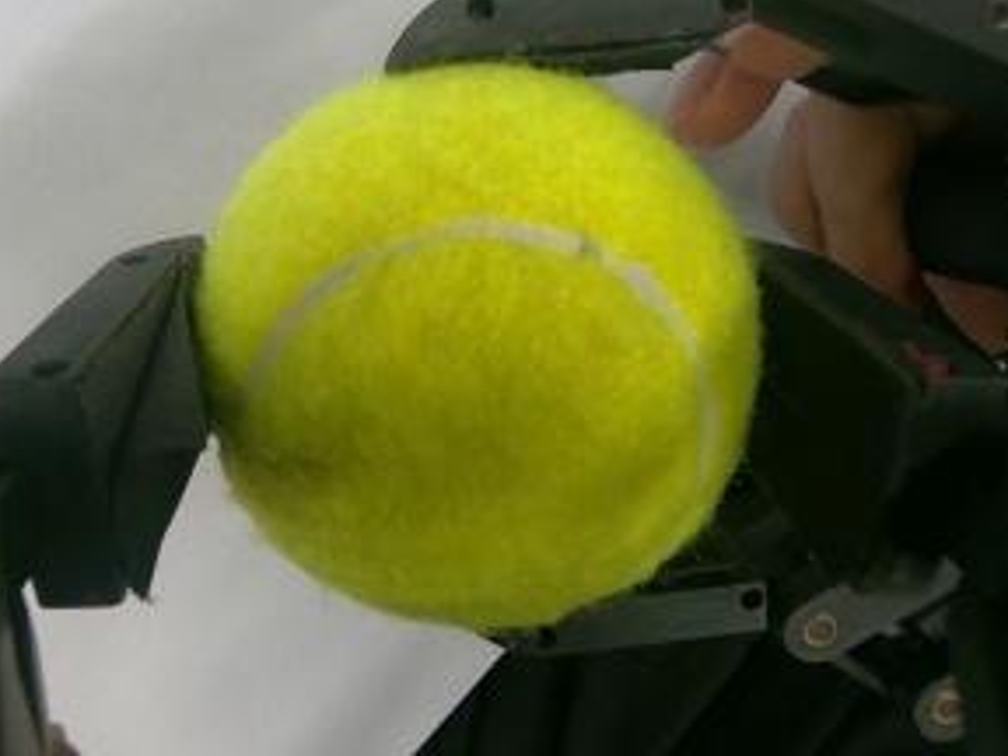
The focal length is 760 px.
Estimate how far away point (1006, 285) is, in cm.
13.5
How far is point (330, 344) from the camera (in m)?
0.083
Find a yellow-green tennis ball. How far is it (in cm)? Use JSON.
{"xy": [477, 320], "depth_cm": 7.9}
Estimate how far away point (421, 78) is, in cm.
8.9
